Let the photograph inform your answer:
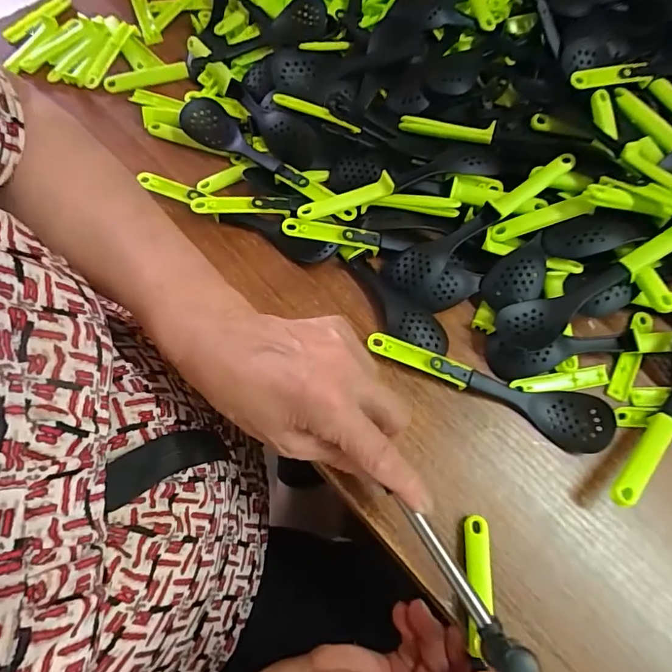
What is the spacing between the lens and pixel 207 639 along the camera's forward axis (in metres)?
0.343

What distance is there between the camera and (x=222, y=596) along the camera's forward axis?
0.350m

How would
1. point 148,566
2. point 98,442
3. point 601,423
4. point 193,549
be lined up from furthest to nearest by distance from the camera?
1. point 601,423
2. point 193,549
3. point 148,566
4. point 98,442

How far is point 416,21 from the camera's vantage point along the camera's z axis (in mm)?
409

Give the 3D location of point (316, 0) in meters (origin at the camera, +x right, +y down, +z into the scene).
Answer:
(-0.018, -0.304, 0.412)

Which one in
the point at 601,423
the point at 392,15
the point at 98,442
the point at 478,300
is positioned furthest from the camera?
the point at 392,15

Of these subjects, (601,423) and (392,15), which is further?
(392,15)

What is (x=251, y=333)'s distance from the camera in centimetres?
25.9

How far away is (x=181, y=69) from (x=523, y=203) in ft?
1.106

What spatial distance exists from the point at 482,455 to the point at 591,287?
145 millimetres

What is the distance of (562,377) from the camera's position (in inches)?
13.10

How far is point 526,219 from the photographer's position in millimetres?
351

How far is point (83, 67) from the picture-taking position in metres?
0.427

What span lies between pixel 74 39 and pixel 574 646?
64.1cm

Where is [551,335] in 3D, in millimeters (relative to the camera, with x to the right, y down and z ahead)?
(153, 0, 323)

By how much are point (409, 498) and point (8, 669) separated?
0.600 feet

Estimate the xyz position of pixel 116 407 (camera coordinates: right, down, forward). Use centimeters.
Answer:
(-13.1, 4.3, 27.2)

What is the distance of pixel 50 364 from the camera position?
0.200 meters

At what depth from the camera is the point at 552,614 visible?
0.929 feet

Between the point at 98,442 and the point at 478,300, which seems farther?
the point at 478,300

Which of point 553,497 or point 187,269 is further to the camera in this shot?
point 553,497

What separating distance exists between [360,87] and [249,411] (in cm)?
32.8

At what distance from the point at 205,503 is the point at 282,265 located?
0.183 m
